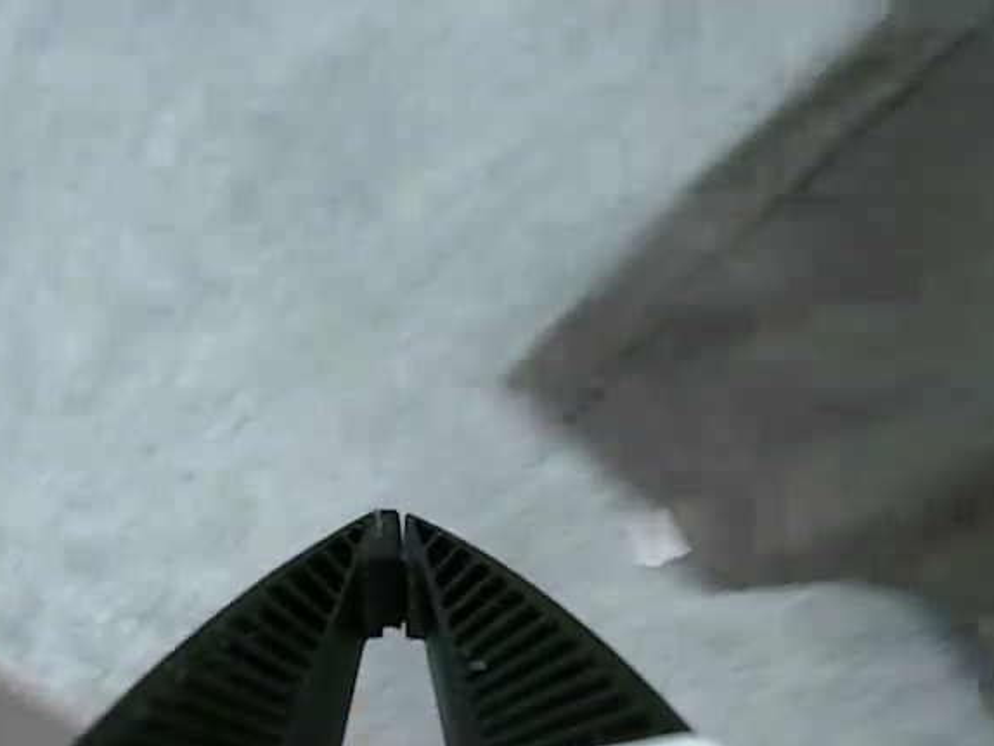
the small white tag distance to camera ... 23.7 centimetres.
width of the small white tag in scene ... 1.5 centimetres.
